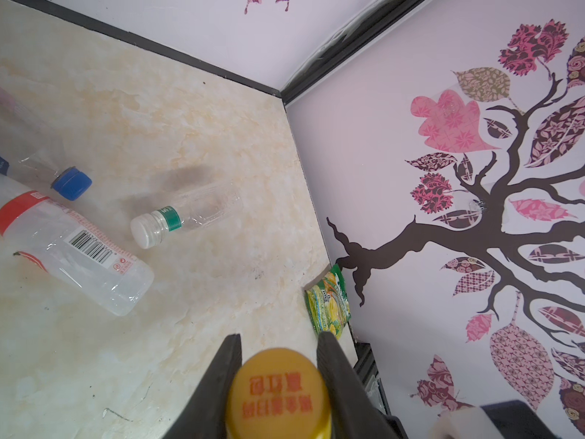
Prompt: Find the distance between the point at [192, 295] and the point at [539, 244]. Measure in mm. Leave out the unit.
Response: 631

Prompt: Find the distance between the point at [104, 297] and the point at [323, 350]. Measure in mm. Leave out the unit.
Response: 257

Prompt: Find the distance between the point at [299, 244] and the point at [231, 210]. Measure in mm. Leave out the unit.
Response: 205

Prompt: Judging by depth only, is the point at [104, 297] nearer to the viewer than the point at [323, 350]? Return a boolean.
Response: false

